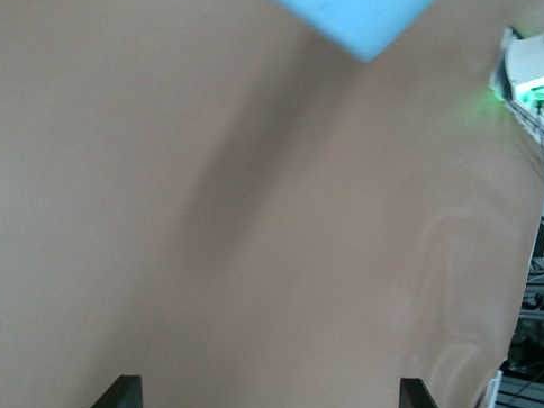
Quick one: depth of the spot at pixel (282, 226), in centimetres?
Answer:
Roughly 61.5cm from the viewpoint.
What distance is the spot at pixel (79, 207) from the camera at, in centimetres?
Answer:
It's roughly 49.7cm from the lens.
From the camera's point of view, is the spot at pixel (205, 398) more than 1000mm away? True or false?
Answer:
False
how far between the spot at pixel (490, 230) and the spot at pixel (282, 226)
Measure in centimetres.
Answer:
Approximately 47.6cm.
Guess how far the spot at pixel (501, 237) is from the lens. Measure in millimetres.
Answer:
849mm.
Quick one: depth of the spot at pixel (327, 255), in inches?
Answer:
25.3in or so.
